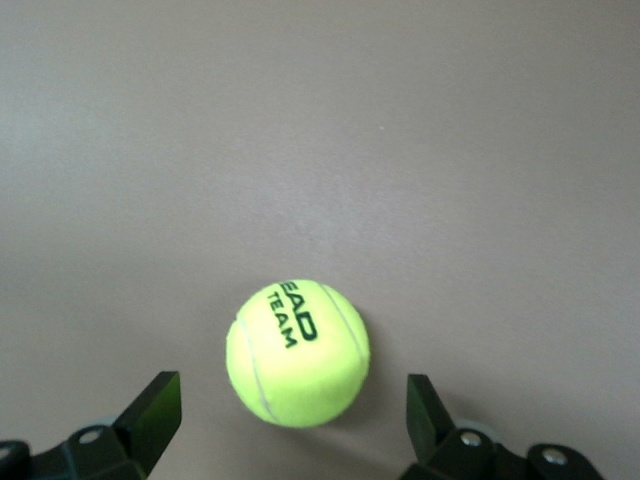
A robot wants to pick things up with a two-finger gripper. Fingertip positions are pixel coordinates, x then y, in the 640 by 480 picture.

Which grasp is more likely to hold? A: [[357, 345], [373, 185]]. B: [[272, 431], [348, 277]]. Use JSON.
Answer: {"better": "B", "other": "finger_hits_object"}

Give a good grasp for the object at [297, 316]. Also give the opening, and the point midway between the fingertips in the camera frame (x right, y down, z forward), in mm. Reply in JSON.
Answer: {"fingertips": [[267, 268], [340, 437]], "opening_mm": 90, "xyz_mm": [-10, 54, 194]}

